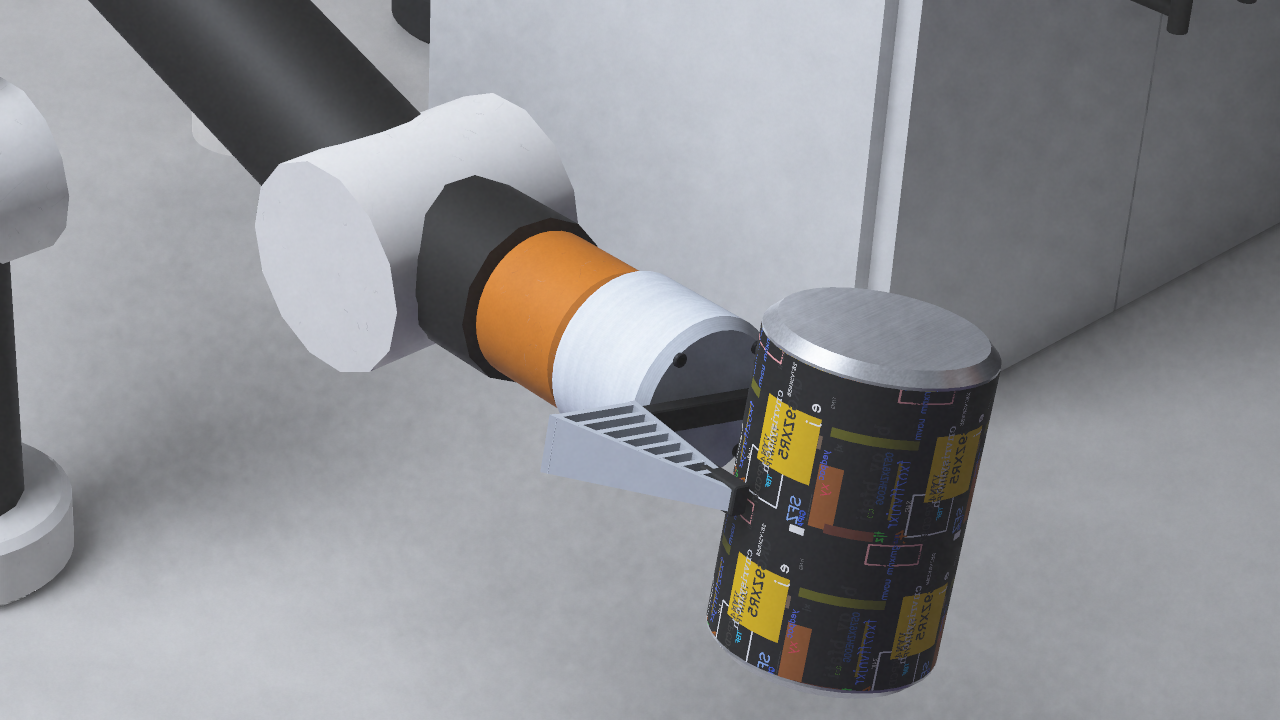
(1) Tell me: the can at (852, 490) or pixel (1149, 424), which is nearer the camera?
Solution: It's the can at (852, 490).
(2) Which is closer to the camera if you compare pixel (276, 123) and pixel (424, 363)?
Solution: Should be pixel (276, 123).
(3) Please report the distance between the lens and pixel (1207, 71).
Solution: Roughly 1.63 meters.
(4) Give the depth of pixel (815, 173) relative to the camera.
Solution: Roughly 1.49 meters from the viewpoint.
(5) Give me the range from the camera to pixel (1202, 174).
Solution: I'd say 1.67 meters.
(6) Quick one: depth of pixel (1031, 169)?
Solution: Roughly 1.54 meters.
